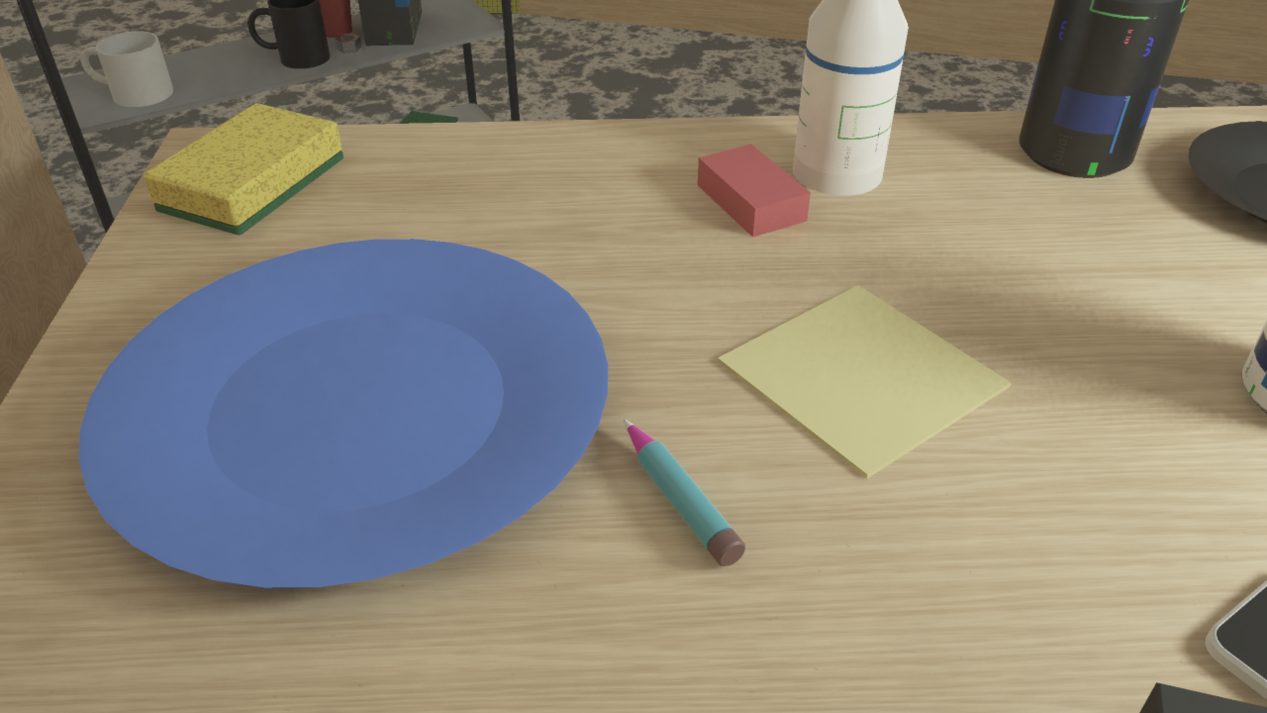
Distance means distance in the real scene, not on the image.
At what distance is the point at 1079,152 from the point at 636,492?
1.334ft

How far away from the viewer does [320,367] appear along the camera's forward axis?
0.554 meters

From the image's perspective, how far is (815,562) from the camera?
18.09 inches

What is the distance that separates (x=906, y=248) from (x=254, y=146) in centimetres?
42.3

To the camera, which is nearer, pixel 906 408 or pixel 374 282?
pixel 906 408

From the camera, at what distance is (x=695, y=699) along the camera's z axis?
40.8cm

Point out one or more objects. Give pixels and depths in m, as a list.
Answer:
- tile (863,378): 0.549 m
- marker (687,498): 0.470 m

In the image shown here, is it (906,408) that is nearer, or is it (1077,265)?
(906,408)

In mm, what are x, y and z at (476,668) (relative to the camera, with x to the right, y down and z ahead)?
(-62, 124, 419)

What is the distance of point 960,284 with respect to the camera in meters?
0.617

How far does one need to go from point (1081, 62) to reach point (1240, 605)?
0.368 m

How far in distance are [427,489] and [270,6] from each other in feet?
4.066

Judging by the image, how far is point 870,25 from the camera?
0.624 metres

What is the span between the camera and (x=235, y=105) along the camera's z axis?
2.814m

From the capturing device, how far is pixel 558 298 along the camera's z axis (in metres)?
0.578

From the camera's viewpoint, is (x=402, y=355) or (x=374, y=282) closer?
(x=402, y=355)

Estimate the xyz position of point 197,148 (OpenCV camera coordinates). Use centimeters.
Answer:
(-28.4, -13.6, 68.6)

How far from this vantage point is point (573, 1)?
3222 mm
